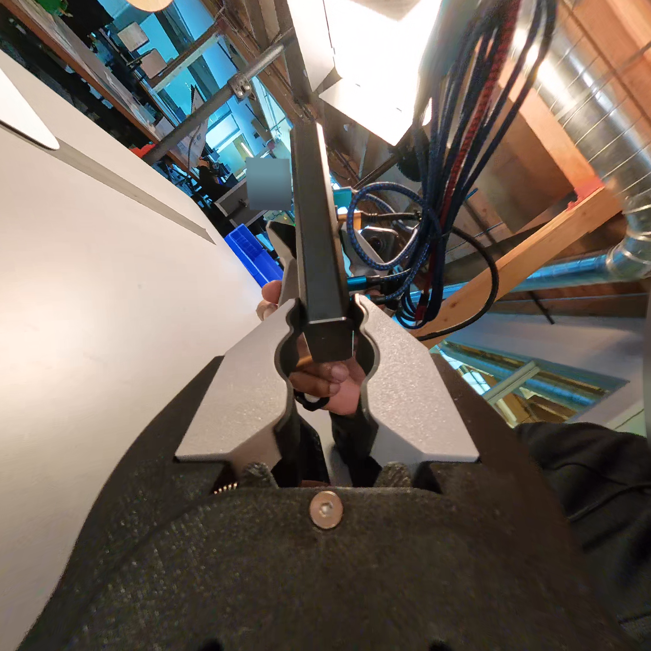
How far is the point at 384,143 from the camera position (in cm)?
460.3

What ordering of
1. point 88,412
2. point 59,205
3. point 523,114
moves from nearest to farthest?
1. point 88,412
2. point 59,205
3. point 523,114

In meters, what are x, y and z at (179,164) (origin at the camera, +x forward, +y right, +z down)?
(1.970, -1.053, -1.160)

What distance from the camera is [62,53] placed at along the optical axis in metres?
1.140

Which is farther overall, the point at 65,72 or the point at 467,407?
the point at 65,72

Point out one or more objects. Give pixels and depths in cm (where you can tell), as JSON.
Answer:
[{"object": "long black USB hub", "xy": [317, 229], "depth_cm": 15.0}, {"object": "grey table", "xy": [105, 317], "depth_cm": 18.0}, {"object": "blue bin", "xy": [253, 253]}]

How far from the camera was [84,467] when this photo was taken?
113mm

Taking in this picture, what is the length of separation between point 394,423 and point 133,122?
2.194m

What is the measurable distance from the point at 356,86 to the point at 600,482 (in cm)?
80.9

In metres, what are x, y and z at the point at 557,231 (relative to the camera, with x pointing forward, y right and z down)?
(1.761, 1.499, -0.607)

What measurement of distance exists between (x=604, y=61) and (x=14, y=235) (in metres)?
2.331

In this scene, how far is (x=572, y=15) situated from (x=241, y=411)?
2.352m

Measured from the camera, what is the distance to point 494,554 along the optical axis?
45mm

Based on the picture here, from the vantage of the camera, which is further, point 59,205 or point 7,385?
point 59,205

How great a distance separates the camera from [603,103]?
4.499 ft

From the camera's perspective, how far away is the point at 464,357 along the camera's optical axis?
490.7 centimetres

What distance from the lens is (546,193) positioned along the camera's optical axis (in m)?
2.018

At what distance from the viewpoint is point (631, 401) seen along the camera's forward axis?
76.75 inches
